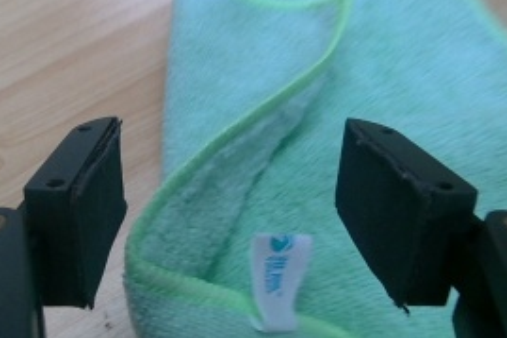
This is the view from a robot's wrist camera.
If the green cloth near <364, 36> were slid to the white tag near <279, 252>, which way would it move in the image, down or up? Format: JSON
Answer:
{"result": "down"}
Is the white tag near <279, 252> found to the left or right of the green cloth near <364, 36> in this wrist-cam image? Format: JSON
Answer:
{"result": "left"}
Is the white tag near <279, 252> wider than what fits between fingers that open to 3 cm? Format: JSON
Answer:
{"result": false}
